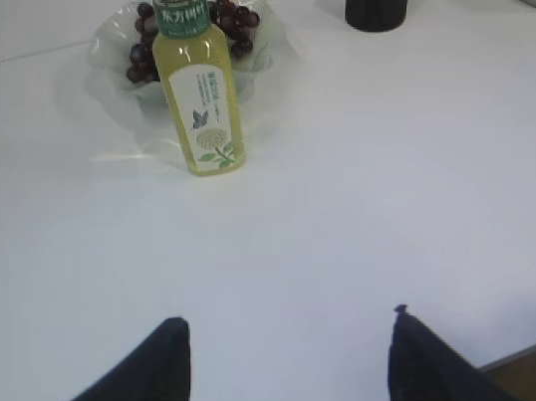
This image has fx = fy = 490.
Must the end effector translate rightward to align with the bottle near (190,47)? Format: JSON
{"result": false}
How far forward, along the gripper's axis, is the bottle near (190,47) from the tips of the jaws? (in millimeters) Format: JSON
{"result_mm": 309}
